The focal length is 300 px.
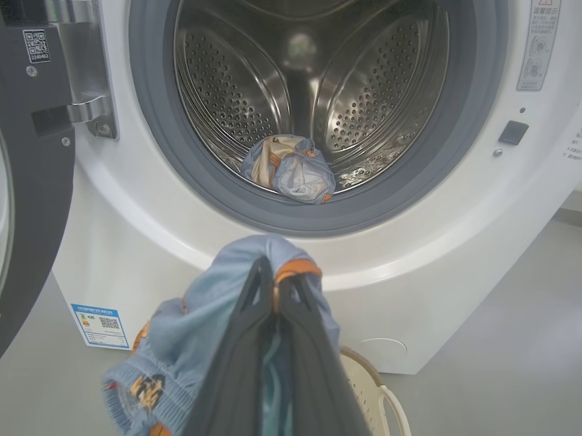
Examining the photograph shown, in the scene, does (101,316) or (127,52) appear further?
(101,316)

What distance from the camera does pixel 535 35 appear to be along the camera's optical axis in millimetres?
247

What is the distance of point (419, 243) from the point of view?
37.4cm

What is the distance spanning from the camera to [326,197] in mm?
417

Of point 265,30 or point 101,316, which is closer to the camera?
point 101,316

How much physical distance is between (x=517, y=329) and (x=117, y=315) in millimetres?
835

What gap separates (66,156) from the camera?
0.243 m

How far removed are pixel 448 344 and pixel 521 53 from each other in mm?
572

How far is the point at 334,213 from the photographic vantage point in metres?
0.363

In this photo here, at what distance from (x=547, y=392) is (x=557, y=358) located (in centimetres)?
11.1

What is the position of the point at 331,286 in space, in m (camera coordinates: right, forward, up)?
(0.053, 0.401, -0.090)

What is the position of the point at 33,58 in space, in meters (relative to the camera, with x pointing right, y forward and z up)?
(-0.185, 0.198, 0.115)

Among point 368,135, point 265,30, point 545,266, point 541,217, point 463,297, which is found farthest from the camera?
point 545,266

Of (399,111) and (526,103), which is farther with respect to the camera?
(399,111)

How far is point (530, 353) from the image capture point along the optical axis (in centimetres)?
65.6

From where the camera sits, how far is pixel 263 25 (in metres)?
0.528

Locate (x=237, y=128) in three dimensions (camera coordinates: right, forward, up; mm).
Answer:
(-123, 666, 203)

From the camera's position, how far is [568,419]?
0.547 metres

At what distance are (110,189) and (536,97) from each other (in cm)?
43.8

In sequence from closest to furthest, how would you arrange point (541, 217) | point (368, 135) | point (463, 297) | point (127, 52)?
point (127, 52) → point (541, 217) → point (463, 297) → point (368, 135)

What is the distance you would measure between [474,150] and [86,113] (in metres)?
0.378

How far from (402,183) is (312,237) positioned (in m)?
0.123

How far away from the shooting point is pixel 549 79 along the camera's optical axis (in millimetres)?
268
